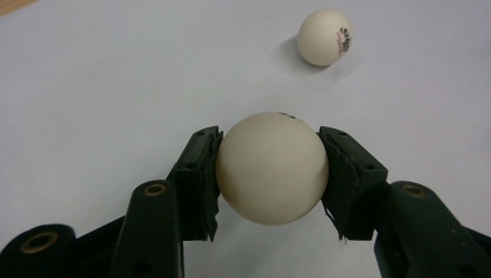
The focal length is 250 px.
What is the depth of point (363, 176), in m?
0.07
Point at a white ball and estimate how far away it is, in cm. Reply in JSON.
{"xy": [324, 37], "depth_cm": 17.6}
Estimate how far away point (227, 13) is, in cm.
23.0
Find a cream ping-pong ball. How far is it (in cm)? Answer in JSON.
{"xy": [271, 166], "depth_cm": 7.1}
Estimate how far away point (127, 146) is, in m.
0.17
